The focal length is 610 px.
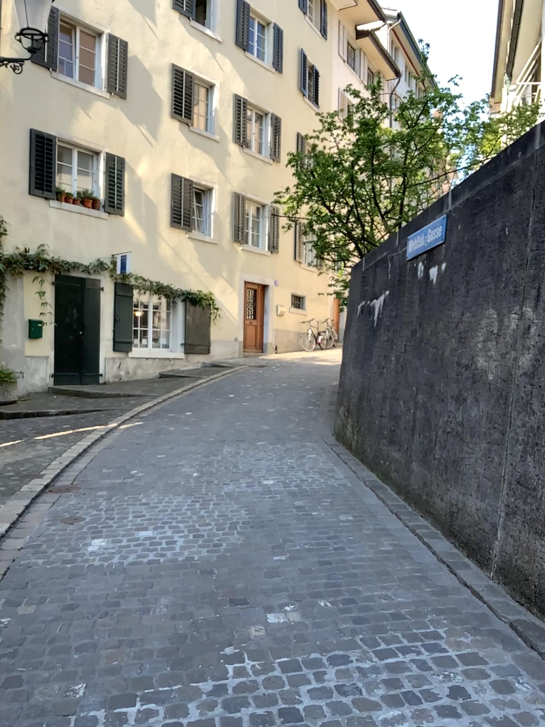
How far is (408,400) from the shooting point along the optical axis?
4863 mm

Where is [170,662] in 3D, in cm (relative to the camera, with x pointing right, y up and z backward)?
(-42, -121, -245)

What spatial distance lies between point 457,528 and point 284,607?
1.34m

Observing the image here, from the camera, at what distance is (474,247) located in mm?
3957

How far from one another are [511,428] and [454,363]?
2.96ft

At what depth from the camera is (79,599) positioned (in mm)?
3031

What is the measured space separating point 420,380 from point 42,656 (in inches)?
125

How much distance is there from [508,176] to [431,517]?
2.24 meters

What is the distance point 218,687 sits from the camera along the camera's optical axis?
7.48 ft

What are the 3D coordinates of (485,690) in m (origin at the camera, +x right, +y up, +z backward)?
(0.79, -1.23, -2.27)

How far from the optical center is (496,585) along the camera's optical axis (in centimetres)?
311

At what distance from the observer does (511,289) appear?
11.2ft

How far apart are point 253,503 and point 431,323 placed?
6.30 feet

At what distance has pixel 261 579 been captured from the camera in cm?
327

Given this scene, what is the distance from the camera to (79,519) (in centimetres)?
426

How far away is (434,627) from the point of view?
2.74 metres

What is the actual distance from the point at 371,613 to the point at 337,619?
176mm

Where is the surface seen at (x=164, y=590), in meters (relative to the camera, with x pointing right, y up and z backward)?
(-0.56, -1.17, -3.12)
